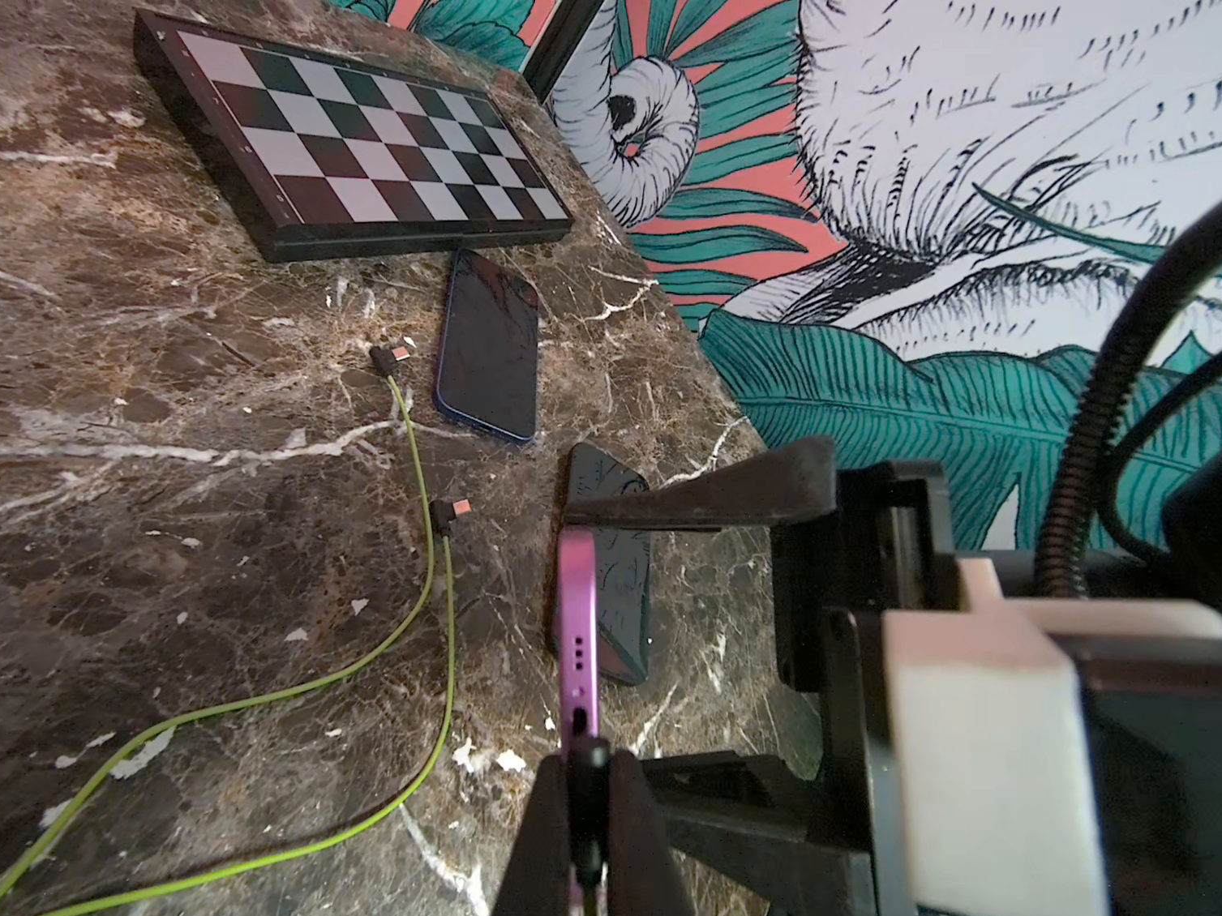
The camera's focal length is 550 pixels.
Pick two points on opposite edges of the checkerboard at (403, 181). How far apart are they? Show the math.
Real span ≈ 28.5 cm
Opposite edges: (181, 129), (572, 221)
Span in the image = √((572 − 181)² + (221 − 129)²) = 402 px
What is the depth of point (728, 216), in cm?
63.1
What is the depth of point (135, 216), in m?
0.27
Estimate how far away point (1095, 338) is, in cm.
47.1
